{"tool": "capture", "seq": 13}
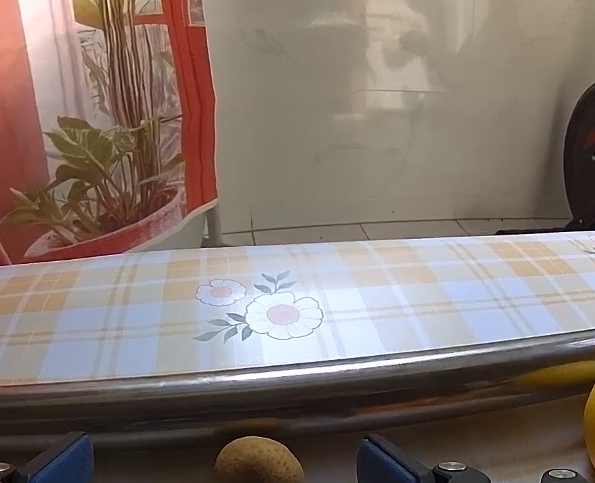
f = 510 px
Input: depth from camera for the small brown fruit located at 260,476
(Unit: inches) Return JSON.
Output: {"estimate_in": 5.6}
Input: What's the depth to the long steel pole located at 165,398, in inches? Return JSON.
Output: {"estimate_in": 6.5}
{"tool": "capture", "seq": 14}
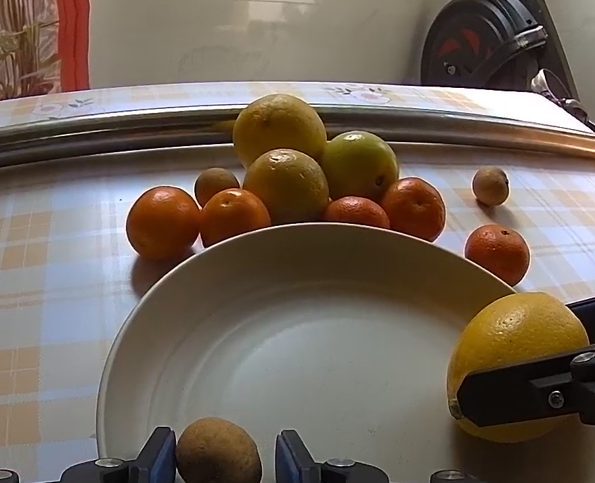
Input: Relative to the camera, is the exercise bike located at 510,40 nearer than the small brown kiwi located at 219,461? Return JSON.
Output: {"estimate": false}
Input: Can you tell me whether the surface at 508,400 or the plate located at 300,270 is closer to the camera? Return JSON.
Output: {"estimate": "surface at 508,400"}
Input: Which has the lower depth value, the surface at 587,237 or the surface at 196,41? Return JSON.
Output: {"estimate": "surface at 587,237"}
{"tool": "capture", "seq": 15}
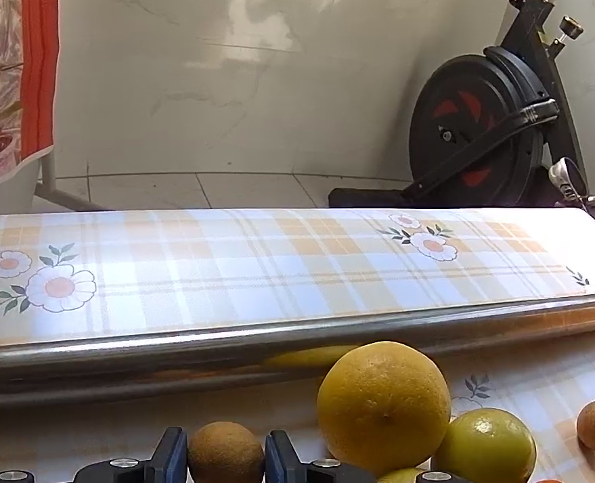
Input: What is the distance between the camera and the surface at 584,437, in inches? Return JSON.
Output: {"estimate_in": 9.5}
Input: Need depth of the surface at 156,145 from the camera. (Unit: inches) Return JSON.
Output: {"estimate_in": 51.1}
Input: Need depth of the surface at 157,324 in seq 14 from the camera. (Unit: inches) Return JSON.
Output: {"estimate_in": 7.3}
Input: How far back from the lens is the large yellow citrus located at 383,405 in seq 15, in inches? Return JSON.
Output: {"estimate_in": 6.9}
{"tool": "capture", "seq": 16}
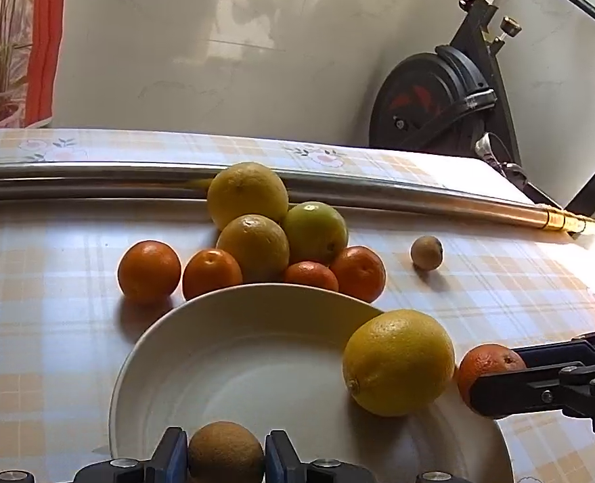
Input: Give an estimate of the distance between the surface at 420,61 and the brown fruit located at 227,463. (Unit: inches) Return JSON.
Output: {"estimate_in": 57.5}
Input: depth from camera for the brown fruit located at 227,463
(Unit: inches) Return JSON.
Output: {"estimate_in": 5.1}
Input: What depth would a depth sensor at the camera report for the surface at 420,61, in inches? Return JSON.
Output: {"estimate_in": 55.3}
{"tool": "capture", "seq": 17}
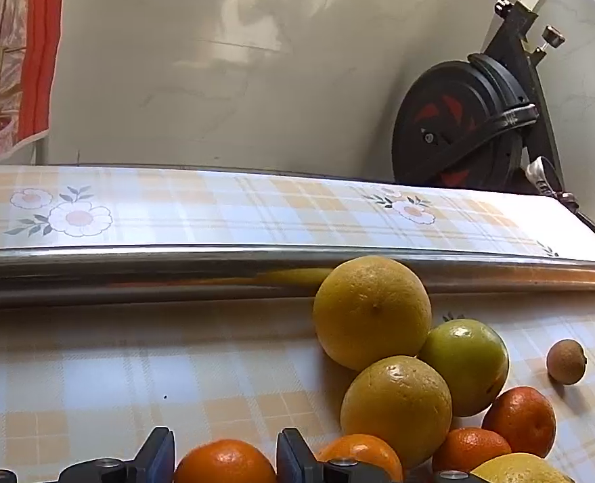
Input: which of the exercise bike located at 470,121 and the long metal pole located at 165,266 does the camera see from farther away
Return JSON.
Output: {"estimate": "exercise bike"}
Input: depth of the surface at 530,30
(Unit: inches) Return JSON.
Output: {"estimate_in": 43.7}
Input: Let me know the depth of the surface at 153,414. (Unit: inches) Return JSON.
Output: {"estimate_in": 7.4}
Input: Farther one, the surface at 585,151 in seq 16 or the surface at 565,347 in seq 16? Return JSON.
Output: {"estimate": "surface at 585,151 in seq 16"}
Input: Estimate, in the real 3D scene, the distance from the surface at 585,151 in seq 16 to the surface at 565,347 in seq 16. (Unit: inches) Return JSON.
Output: {"estimate_in": 48.5}
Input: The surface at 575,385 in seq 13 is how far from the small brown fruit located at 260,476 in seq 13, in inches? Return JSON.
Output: {"estimate_in": 5.5}
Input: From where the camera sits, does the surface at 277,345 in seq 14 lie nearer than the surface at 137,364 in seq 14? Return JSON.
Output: {"estimate": false}
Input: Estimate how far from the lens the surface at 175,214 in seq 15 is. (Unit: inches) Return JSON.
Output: {"estimate_in": 13.7}
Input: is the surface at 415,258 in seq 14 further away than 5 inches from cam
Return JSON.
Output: {"estimate": true}
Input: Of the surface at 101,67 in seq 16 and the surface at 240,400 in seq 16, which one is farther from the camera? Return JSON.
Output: {"estimate": "surface at 101,67 in seq 16"}
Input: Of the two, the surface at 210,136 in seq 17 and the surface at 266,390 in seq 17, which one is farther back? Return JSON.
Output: {"estimate": "surface at 210,136 in seq 17"}
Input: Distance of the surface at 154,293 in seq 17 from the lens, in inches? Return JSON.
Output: {"estimate_in": 9.0}
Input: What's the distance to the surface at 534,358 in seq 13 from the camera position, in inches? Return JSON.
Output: {"estimate_in": 7.3}
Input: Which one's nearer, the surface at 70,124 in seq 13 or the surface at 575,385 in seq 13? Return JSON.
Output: {"estimate": "surface at 575,385 in seq 13"}
